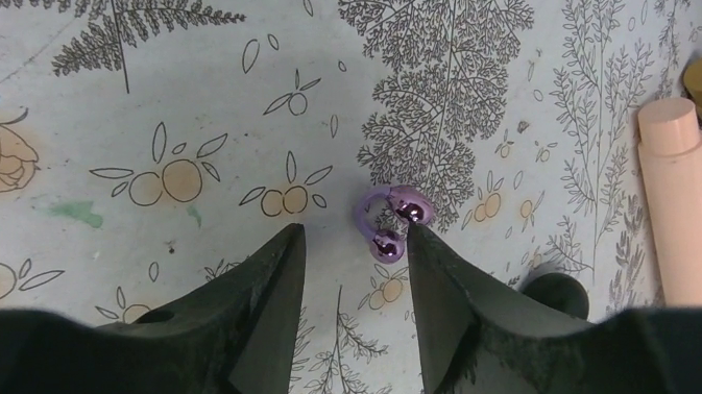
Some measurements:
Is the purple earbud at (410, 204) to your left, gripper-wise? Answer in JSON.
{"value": false}
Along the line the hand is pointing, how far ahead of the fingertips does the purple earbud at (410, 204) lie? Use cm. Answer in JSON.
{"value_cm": 1.3}
